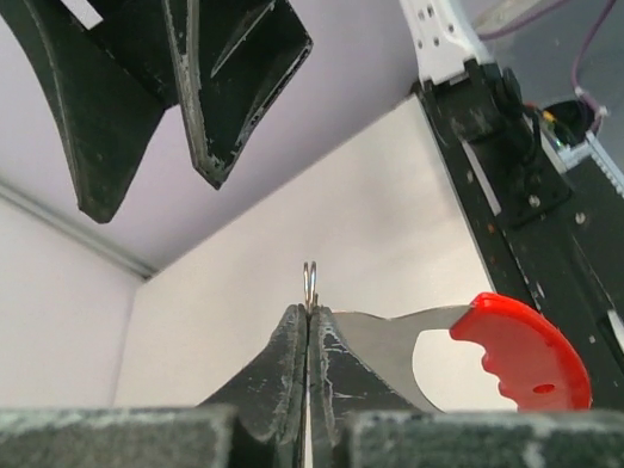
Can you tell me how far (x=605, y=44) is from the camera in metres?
0.62

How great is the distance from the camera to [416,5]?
0.51m

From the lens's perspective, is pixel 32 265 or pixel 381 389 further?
pixel 32 265

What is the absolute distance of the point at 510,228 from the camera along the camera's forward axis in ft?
1.86

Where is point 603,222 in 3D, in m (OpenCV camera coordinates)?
(0.285, -0.011, 0.497)

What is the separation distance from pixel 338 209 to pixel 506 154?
0.28 metres

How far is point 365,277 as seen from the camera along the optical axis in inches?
26.67

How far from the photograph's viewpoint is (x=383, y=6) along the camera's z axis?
79.5cm

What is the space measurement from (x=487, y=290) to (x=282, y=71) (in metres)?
0.41

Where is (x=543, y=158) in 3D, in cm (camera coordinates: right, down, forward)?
(26.0, -8.4, 57.5)

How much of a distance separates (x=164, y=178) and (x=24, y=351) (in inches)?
15.30

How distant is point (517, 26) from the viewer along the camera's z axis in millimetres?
744

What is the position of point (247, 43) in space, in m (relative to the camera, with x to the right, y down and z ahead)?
(-0.025, -0.073, 0.201)

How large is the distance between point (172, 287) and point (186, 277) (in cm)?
4.4

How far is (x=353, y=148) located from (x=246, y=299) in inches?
11.97

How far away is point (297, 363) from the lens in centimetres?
10.0

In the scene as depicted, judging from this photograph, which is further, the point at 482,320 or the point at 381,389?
the point at 482,320

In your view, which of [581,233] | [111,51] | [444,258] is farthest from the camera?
[444,258]

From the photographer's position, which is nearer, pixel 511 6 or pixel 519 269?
pixel 519 269

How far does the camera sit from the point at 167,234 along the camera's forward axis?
1091 millimetres

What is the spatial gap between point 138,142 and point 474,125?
386mm

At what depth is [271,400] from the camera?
0.08m

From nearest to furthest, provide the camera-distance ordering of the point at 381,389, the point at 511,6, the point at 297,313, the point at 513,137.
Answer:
the point at 381,389
the point at 297,313
the point at 513,137
the point at 511,6
